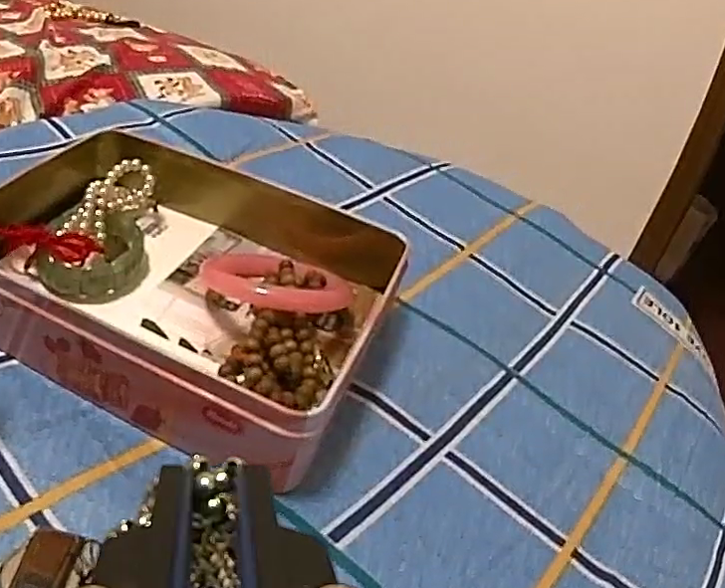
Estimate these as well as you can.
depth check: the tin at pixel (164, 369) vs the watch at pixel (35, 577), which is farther tin
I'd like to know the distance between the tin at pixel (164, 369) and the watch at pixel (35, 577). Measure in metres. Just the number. 0.089
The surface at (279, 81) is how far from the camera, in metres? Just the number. 0.746
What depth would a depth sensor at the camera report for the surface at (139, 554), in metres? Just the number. 0.078
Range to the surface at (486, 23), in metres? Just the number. 1.288
